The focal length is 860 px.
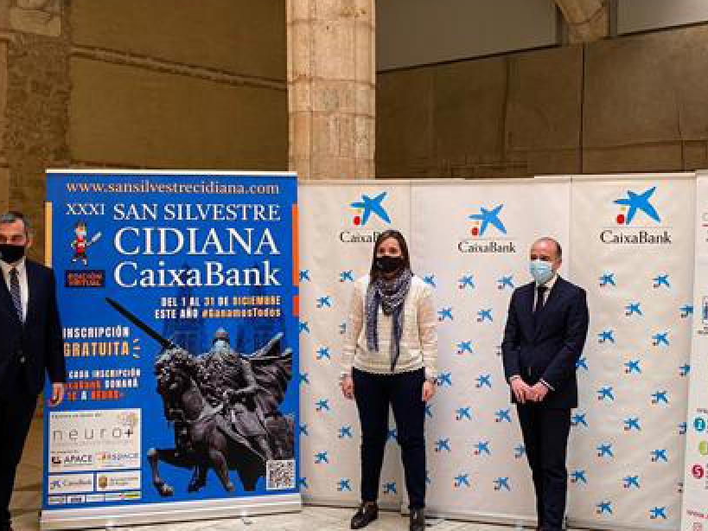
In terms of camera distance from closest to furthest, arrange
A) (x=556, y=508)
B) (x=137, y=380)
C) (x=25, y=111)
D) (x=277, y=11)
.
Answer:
1. (x=556, y=508)
2. (x=137, y=380)
3. (x=25, y=111)
4. (x=277, y=11)

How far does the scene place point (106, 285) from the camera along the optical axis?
5.04 meters

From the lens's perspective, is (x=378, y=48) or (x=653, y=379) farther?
(x=378, y=48)

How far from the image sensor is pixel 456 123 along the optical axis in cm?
1122

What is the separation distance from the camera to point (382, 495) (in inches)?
204

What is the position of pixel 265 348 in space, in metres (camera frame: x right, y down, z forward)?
(-0.53, 0.50, 5.19)

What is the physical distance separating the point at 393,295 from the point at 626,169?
5902 millimetres

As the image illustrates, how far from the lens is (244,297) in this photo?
5168 millimetres

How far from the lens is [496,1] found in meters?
10.7

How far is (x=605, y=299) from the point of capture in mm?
4701

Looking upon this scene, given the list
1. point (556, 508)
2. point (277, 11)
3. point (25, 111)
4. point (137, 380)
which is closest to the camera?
point (556, 508)

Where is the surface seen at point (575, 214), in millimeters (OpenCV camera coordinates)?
(1247, -286, 4776)

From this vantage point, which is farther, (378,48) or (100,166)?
(378,48)

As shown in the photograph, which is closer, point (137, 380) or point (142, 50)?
point (137, 380)

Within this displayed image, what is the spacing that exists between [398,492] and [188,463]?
126 cm

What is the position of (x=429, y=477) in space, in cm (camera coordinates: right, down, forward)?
(45, 126, 506)

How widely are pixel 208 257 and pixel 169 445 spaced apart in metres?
1.13

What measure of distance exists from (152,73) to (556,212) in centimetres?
667

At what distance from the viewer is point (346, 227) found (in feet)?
17.2

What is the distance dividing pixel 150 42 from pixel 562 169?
504 centimetres

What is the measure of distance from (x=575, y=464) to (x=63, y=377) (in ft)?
9.38

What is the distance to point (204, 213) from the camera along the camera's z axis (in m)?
5.14

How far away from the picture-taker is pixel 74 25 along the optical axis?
954cm
